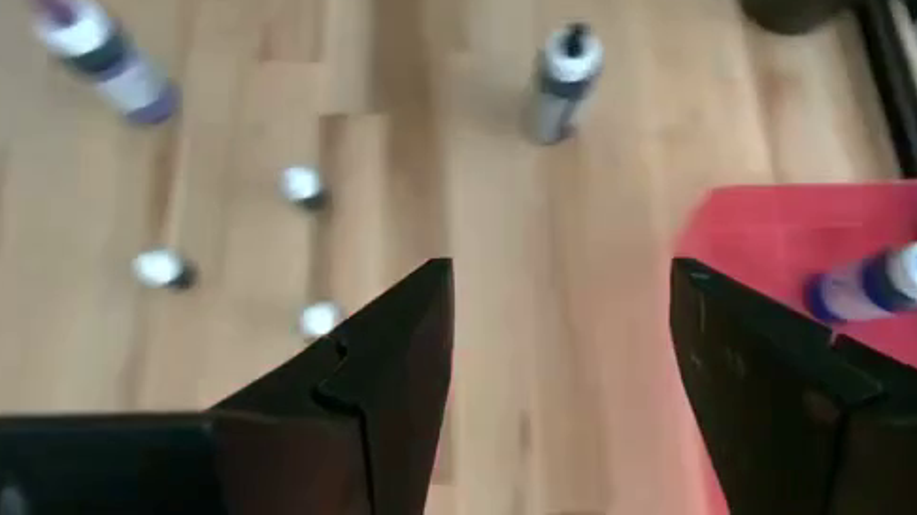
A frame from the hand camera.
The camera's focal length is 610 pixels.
To center the tiny whitish food coloring bottle seen at (78,33) on the tool axis, the gripper moves 9.3 inches left and 0.6 inches up.
To be level with the tiny white-capped bottle seen at (912,276), the gripper must still advance 6.8 inches.
To reach the tiny white-capped bottle seen at (912,276), the hand has to go right.
Measured along the approach axis, the fingertips are short of the tiny whitish food coloring bottle seen at (78,33) by 8.8 inches.
